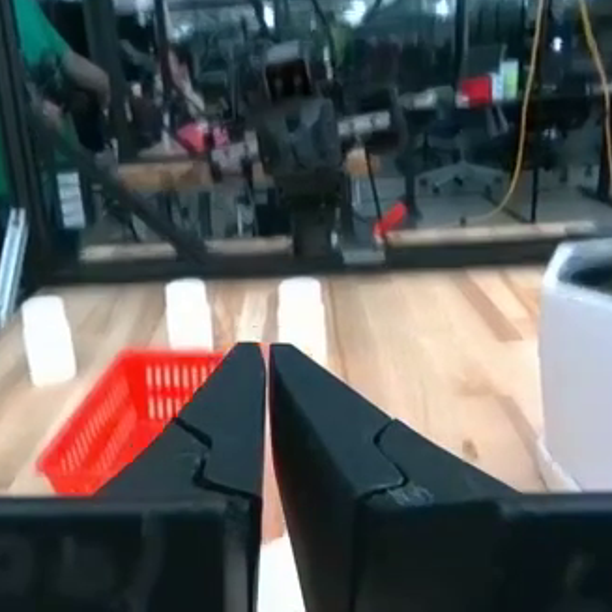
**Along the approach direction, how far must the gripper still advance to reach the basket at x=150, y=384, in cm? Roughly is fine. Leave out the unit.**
31

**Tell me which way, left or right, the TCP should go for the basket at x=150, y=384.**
left

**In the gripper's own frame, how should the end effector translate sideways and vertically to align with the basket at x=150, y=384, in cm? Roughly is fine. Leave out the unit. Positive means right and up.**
(-6, -19)

